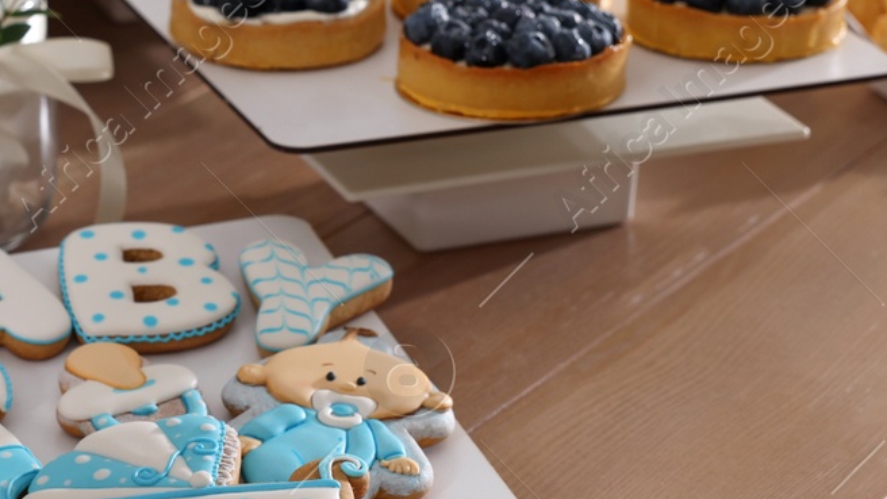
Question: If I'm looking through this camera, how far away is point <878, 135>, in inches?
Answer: 56.4

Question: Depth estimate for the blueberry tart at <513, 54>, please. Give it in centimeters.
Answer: 126.5

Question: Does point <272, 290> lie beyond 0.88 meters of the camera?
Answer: yes

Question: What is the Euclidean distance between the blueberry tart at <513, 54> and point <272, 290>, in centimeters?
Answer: 14.7

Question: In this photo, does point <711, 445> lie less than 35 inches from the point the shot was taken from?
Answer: no

